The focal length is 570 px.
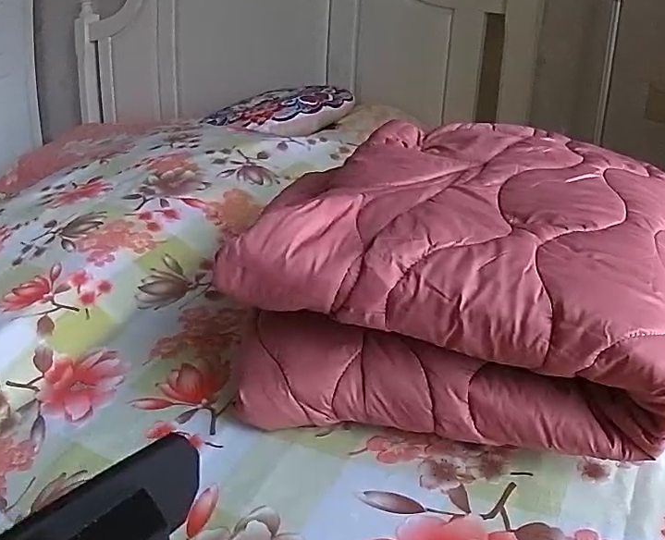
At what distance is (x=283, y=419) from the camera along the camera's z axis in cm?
32.0

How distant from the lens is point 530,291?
0.835ft

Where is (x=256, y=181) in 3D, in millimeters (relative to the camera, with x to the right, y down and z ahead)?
(-92, -105, 672)

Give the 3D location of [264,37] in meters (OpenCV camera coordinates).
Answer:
(-0.231, -0.672, 1.563)

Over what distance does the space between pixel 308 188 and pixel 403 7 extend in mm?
1068

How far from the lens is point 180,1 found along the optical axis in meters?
1.650

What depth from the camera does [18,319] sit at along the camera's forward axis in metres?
0.434

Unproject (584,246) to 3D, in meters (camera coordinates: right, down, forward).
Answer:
(0.135, -0.016, 0.290)

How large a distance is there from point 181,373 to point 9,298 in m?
0.208

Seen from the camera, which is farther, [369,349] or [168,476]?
[369,349]

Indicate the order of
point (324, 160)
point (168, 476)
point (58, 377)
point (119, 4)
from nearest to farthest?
point (168, 476) < point (58, 377) < point (324, 160) < point (119, 4)

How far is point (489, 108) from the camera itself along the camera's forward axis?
1331 mm

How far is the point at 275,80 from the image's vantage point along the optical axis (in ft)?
5.239

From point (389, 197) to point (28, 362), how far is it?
0.309 meters

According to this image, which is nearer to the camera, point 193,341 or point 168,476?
point 168,476

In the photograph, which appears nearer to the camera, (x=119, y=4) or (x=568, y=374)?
(x=568, y=374)

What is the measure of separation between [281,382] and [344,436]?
5.0 centimetres

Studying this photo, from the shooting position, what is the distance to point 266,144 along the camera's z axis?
0.750 meters

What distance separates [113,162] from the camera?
734 millimetres

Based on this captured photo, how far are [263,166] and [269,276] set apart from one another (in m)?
0.432

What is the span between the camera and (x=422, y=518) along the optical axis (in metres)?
0.266

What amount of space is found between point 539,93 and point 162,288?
3.535 ft

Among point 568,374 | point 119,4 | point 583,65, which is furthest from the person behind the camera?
point 119,4
